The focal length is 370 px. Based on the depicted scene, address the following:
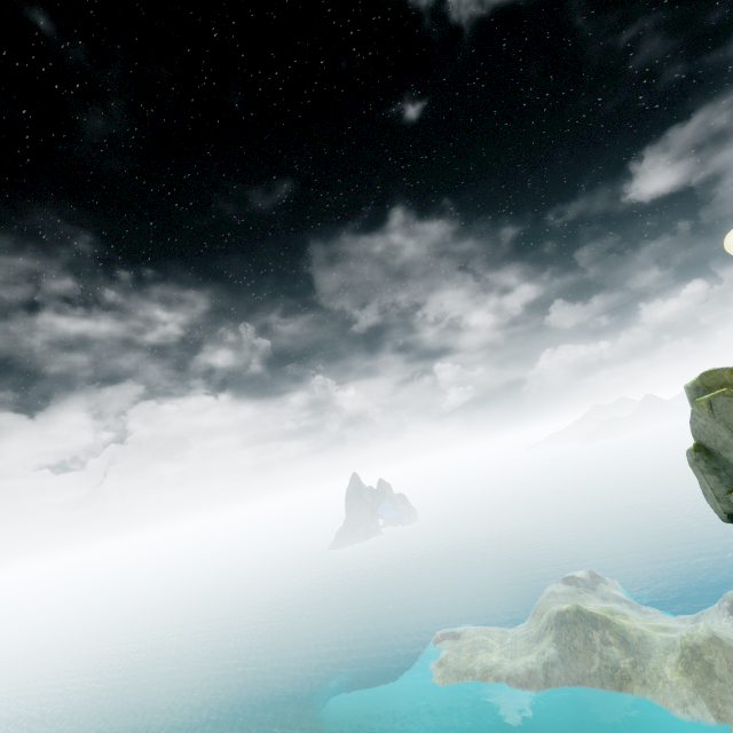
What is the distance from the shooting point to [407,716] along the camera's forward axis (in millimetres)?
51531

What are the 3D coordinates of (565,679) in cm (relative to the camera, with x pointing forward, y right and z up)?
(4666, 2530, -3988)

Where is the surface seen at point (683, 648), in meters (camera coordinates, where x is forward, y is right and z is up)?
(41.84, 36.16, -32.23)

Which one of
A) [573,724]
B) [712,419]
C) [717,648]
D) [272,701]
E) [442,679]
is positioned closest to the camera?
[712,419]

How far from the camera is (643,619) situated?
54656mm

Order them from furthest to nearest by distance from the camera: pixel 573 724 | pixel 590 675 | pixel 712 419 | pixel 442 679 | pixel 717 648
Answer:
pixel 442 679, pixel 590 675, pixel 573 724, pixel 717 648, pixel 712 419

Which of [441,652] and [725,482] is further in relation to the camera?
[441,652]

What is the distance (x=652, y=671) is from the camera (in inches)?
1673

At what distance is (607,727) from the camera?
4094 centimetres

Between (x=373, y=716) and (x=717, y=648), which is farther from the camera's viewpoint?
(x=373, y=716)

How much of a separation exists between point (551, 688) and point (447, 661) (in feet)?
52.1

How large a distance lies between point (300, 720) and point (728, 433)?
7826 cm

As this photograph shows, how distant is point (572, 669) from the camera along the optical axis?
4709cm

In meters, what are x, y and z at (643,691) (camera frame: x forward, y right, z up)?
(41.62, 31.41, -36.88)

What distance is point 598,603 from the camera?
2370 inches

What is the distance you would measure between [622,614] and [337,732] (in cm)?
4677

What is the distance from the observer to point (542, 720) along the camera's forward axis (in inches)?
1737

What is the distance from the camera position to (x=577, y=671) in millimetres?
46656

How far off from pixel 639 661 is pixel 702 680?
6.32m

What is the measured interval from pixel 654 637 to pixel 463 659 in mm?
26073

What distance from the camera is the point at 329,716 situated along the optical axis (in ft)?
190

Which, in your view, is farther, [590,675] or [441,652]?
[441,652]

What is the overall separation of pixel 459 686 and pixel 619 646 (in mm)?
22045
